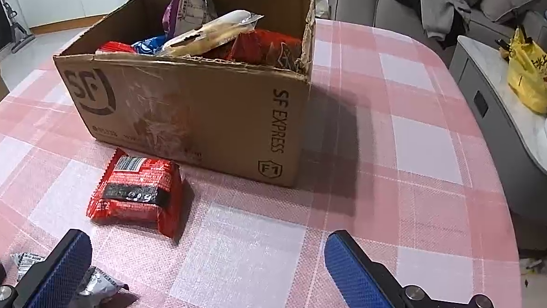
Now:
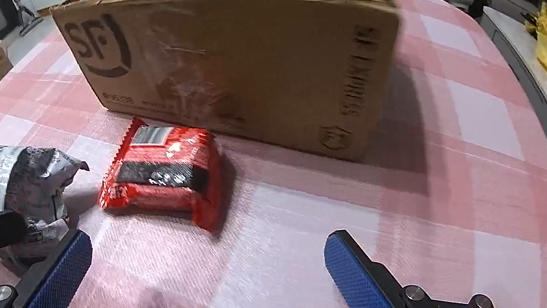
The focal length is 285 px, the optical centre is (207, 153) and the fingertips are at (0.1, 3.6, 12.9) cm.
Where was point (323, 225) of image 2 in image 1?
[259, 236]
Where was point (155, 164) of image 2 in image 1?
[131, 186]
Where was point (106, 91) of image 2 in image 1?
[95, 125]
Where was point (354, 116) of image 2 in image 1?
[281, 153]
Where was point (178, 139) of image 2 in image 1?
[149, 167]
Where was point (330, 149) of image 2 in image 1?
[267, 178]
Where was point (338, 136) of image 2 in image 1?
[272, 168]
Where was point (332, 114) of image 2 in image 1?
[265, 151]
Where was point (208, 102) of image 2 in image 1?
[173, 139]
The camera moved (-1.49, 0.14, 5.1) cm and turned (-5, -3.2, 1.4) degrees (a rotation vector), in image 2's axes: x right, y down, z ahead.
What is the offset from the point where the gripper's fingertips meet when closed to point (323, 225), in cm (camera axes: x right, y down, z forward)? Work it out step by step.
Same point in image 1: (259, 236)
Lens distortion: too large to triangulate
Depth by eye ~ 14.1 cm
Right of the camera ~ 6.2 cm
Down from the camera ~ 3.9 cm
From the fingertips = (right, down, depth) - fingertips = (6.2, 3.9, 14.1) - (0.1, 3.6, 12.9) = (6.1, 0.3, 1.2) cm
If I closed now, would that point be between the fingertips? no
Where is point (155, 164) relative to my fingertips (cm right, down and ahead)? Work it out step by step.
Same point in image 1: (131, 186)
Lens distortion: small
Without the rotation = (131, 186) rotated by (5, 3.2, -1.4) degrees = (149, 162)
Shift in x = 149 - 155 = -6 px, too small to triangulate
Depth by eye ~ 15.2 cm
Right of the camera = (x - centre x) * depth / focal length = (155 - 207) * 15.2 / 285 = -2.8 cm
Down from the camera = (y - centre y) * depth / focal length = (164 - 153) * 15.2 / 285 = 0.6 cm
From the fingertips = (right, down, depth) - fingertips = (-2.8, 0.6, 15.2) - (0.1, 3.6, 12.9) = (-2.9, -3.0, 2.3) cm
If I closed now, would that point be between the fingertips? no
